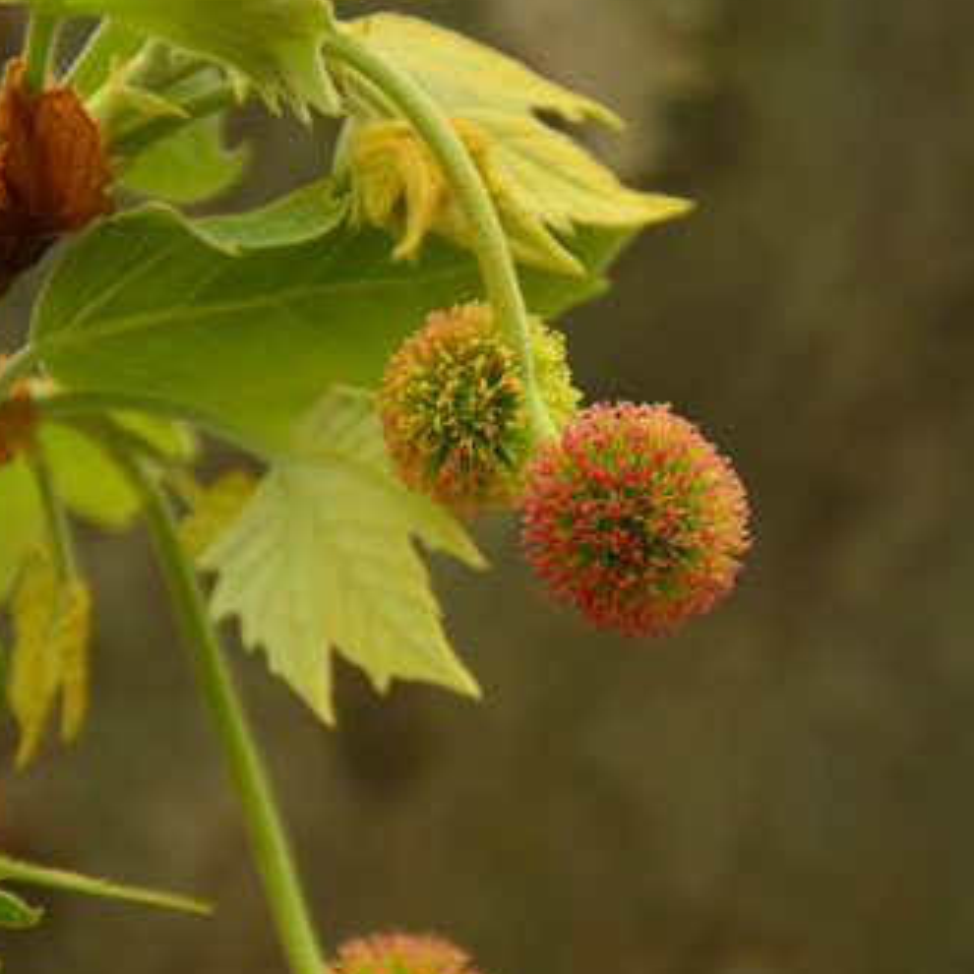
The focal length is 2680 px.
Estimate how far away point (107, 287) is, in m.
0.146
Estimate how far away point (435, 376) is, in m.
0.130
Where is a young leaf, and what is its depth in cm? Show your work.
Location: (252, 308)
Edge pixels: (33, 326), (600, 278)
Apparent span = √((600 - 33)² + (326 - 278)²) = 569 px
Physical span ≈ 3.1 cm
Depth = focal length × physical span / apparent span = 2680 × 3.1 / 569 = 14.6 cm
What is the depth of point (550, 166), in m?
0.147
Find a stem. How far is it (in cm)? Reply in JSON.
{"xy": [234, 739], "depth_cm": 15.0}
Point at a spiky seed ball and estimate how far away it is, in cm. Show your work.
Location: (633, 517)
Edge pixels: (571, 420), (695, 609)
Apparent span = √((695 - 571)² + (609 - 420)²) = 226 px
Physical span ≈ 1.1 cm
Depth = focal length × physical span / apparent span = 2680 × 1.1 / 226 = 13.0 cm
